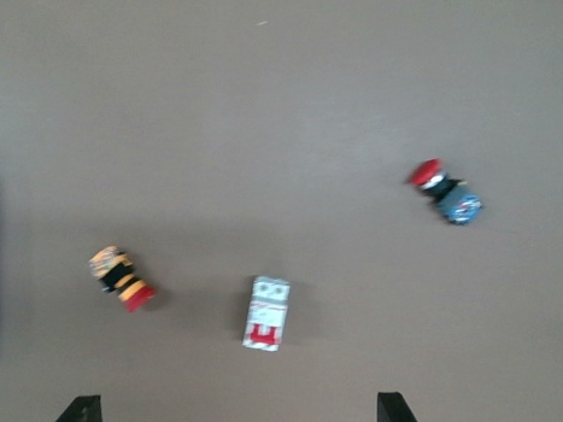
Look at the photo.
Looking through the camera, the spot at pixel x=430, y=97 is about 54 centimeters away.
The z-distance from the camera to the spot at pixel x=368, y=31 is 53 centimeters.
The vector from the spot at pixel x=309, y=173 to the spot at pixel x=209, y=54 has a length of 18 centimeters.
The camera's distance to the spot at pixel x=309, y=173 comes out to 54 centimeters.
